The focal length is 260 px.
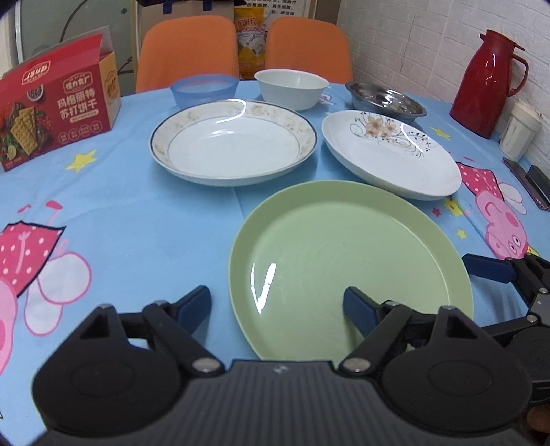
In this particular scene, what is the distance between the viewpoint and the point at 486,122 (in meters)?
0.460

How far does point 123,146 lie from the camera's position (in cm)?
26.6

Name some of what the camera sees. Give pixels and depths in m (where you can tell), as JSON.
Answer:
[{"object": "bench", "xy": [120, 220], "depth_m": 0.189}, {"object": "small cream lidded cup", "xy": [521, 129]}, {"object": "red cracker box", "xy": [57, 113]}, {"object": "red thermos jug", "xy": [488, 82]}, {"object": "yellow packet", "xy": [250, 41], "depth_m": 0.991}]

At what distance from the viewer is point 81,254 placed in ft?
0.524

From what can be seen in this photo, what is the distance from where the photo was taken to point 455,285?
0.547ft

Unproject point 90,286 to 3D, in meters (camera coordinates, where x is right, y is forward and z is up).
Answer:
(-0.141, 0.144, -0.043)

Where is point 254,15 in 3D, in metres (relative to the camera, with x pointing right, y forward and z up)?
(-0.145, 0.943, 1.060)

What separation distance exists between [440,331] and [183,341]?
0.084m

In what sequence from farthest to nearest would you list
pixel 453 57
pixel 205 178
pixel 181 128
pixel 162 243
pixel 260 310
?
pixel 453 57 → pixel 181 128 → pixel 205 178 → pixel 162 243 → pixel 260 310

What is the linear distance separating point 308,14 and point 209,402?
1587mm

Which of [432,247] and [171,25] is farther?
[171,25]

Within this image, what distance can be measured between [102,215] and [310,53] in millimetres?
961

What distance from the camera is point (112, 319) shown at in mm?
73

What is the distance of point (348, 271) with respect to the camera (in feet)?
0.595

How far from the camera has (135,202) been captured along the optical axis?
0.205 metres

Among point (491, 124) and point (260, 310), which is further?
point (491, 124)

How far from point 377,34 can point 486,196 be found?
39.40 inches

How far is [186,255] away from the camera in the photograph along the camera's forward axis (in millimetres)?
176
